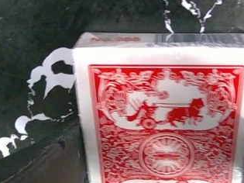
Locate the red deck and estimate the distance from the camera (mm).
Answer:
(165, 124), 125 mm

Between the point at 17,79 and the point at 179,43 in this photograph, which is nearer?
the point at 179,43

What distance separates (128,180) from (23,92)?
58mm

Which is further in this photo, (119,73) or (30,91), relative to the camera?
(30,91)

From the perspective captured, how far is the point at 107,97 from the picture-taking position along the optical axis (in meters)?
0.123

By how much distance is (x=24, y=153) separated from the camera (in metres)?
0.107

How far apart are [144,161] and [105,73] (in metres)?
0.041

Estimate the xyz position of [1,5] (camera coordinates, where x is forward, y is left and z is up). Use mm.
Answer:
(133, 45, 32)

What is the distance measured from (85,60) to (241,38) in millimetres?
57

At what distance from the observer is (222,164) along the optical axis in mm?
130

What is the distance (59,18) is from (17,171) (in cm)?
6.3

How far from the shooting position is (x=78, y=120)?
0.499ft

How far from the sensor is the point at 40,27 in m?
0.135

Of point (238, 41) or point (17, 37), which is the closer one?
point (238, 41)

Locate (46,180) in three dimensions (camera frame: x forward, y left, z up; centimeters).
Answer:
(10.7, 2.3, -2.7)

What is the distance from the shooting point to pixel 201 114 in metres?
0.121

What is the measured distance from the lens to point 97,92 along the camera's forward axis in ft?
0.403

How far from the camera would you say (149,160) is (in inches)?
5.27
